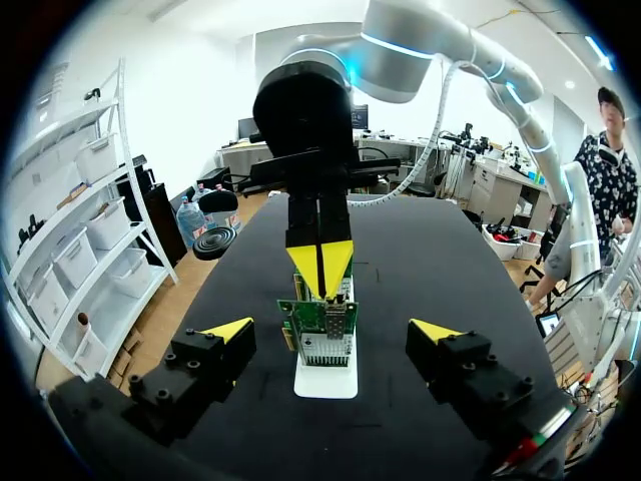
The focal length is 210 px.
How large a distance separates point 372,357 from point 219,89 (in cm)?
328.0

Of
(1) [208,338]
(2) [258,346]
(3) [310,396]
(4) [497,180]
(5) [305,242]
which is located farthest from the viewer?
(4) [497,180]

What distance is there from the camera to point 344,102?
0.116m

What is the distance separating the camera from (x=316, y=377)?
236mm

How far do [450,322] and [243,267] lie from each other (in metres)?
0.413

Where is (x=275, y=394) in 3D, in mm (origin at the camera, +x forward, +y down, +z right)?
(215, 192, -70)

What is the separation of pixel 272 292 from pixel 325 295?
0.837 feet

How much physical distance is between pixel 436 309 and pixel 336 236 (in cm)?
27.9

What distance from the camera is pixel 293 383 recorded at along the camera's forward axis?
231 mm

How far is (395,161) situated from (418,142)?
8.400 feet

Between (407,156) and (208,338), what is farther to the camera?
(407,156)

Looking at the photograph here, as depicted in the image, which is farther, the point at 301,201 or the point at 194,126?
the point at 194,126

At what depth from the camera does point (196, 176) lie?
2.086 m

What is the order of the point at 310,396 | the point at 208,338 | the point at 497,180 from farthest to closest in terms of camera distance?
1. the point at 497,180
2. the point at 310,396
3. the point at 208,338

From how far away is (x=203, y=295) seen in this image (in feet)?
1.147

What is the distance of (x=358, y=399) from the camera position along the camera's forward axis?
8.32 inches

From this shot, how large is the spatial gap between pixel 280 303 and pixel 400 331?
215 millimetres

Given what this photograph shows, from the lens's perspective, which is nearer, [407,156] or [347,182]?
[347,182]

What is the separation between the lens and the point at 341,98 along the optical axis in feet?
0.370

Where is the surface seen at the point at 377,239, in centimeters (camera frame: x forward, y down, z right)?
(49.6, -1.2, 11.2)

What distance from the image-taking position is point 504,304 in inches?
12.03

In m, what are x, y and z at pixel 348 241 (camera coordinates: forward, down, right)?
(0.144, -0.003, 0.012)

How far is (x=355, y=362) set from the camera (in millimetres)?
255
